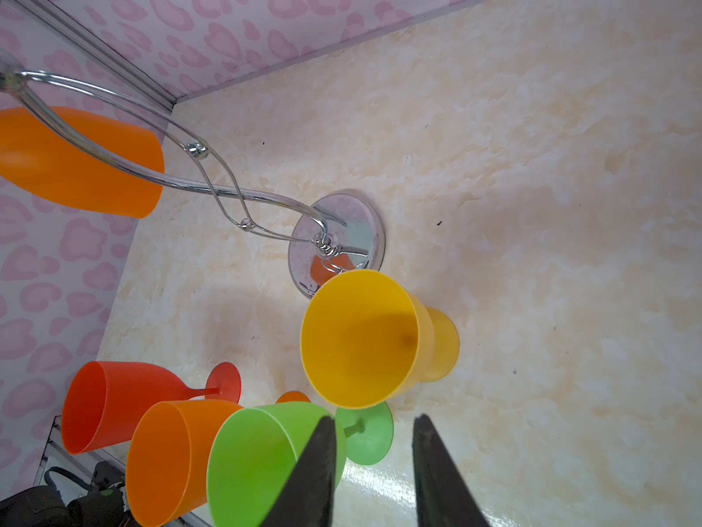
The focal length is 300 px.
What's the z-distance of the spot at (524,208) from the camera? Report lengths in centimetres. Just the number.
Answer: 30.4
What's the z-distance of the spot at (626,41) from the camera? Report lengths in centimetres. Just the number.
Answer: 29.3
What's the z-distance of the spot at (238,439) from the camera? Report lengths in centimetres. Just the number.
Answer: 23.1
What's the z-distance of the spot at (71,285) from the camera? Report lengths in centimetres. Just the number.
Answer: 69.0
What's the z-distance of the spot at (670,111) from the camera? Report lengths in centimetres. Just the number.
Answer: 26.0
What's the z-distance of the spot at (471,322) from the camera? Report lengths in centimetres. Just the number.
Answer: 30.5
